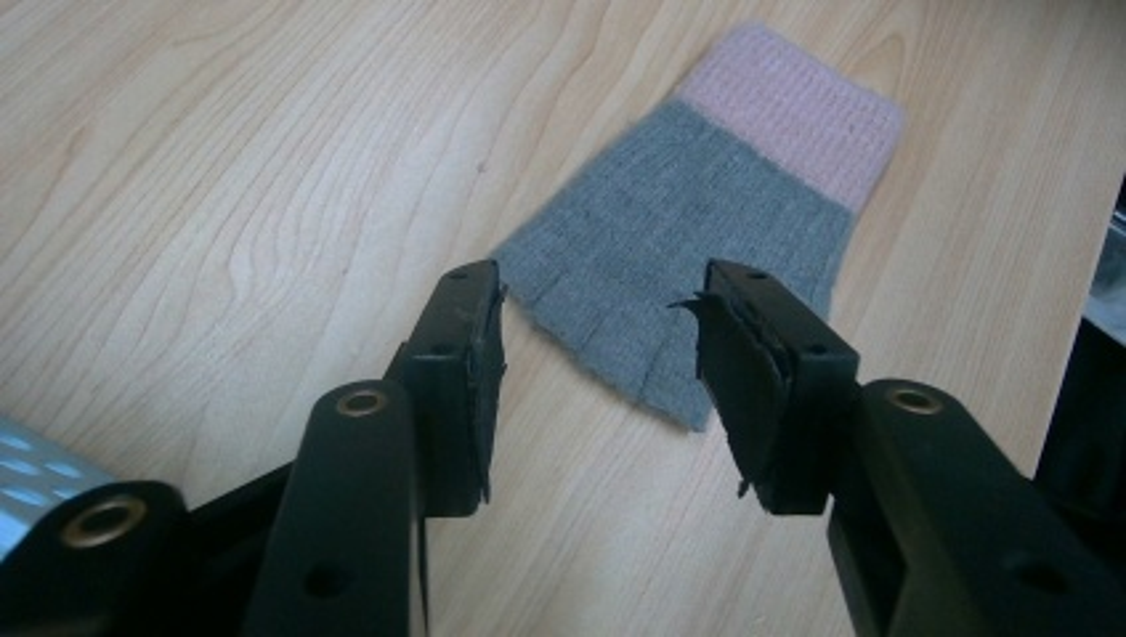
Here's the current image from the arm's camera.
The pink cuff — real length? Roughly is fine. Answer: About 9 cm
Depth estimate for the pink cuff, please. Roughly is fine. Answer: About 23 cm
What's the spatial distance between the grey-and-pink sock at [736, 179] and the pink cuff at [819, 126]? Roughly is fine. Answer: About 4 cm
